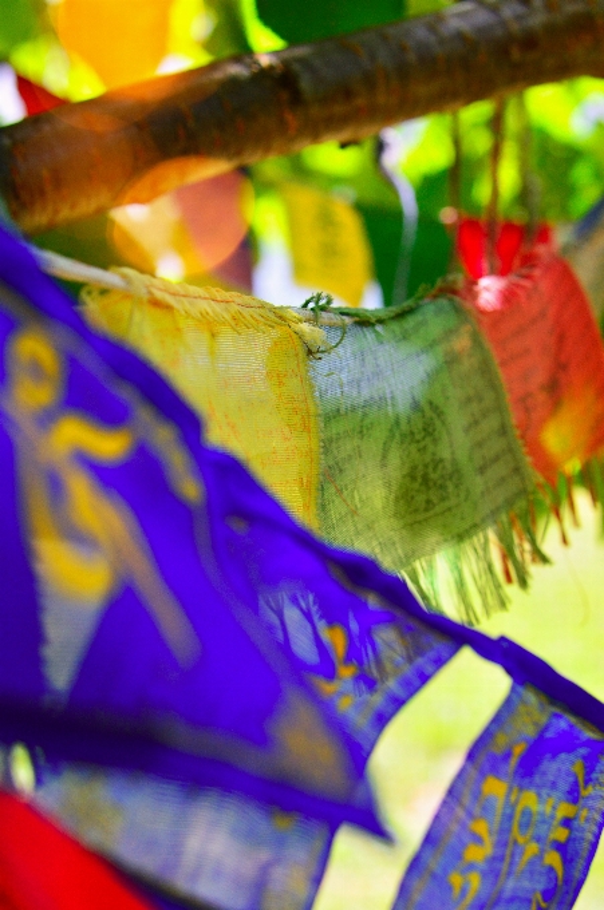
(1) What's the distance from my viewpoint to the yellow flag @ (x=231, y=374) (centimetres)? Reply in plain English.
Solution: Close to 64.7 cm.
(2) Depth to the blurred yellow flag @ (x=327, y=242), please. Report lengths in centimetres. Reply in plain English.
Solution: I'd say 126.2 cm.
